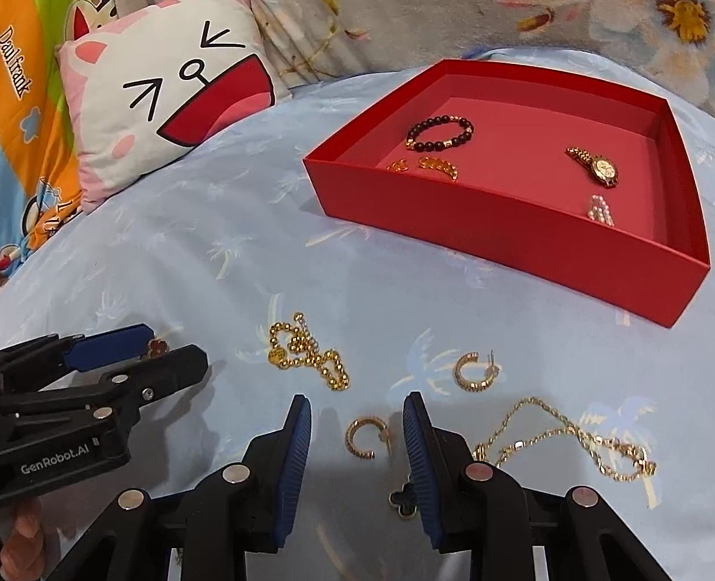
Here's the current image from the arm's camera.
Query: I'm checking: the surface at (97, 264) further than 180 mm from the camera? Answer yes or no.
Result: Yes.
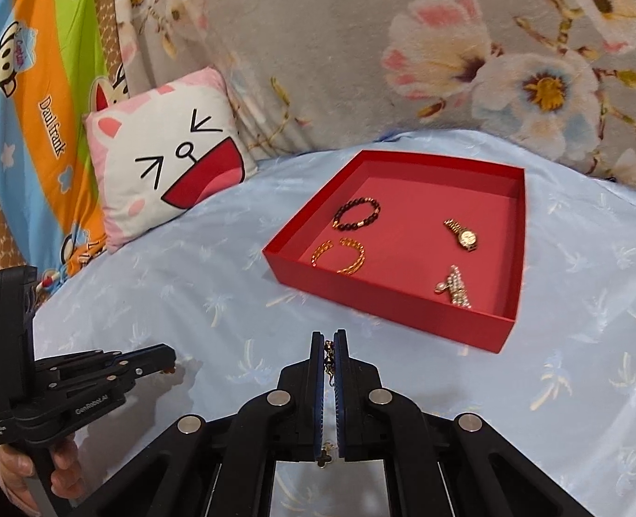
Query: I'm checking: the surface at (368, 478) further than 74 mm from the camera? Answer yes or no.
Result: Yes.
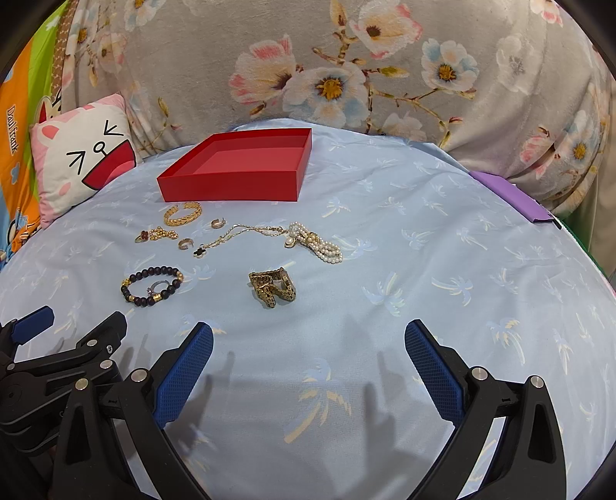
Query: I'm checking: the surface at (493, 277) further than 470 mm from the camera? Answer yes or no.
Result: No.
